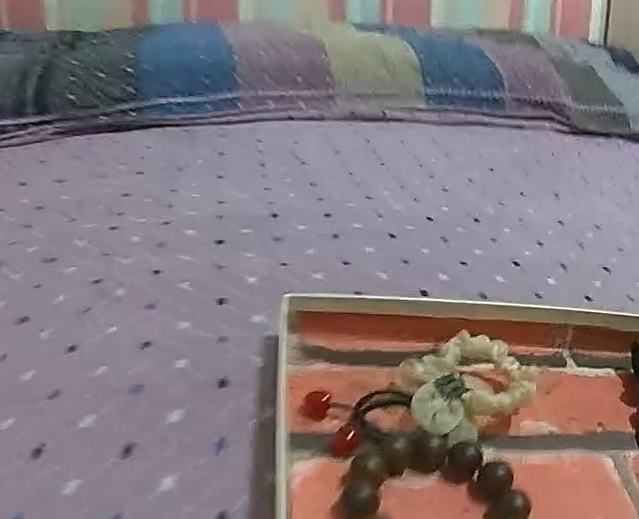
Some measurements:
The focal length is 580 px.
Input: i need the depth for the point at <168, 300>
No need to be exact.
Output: Its depth is about 42 centimetres.
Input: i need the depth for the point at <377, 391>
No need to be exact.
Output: Its depth is about 33 centimetres.
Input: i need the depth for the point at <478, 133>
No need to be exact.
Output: Its depth is about 95 centimetres.
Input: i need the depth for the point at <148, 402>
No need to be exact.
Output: Its depth is about 32 centimetres.
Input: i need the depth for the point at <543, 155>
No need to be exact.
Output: Its depth is about 88 centimetres.
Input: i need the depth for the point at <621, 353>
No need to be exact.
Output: Its depth is about 40 centimetres.
